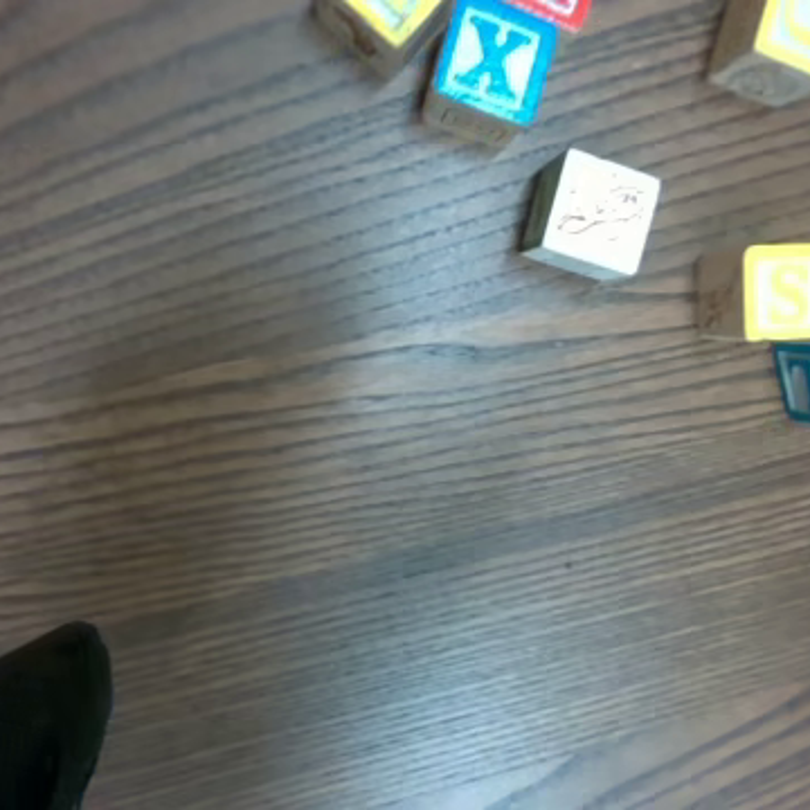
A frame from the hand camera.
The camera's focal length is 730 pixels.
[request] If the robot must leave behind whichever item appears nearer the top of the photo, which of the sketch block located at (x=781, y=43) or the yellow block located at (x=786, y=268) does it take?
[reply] The yellow block
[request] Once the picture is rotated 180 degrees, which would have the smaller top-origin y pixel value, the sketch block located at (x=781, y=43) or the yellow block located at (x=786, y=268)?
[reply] The yellow block
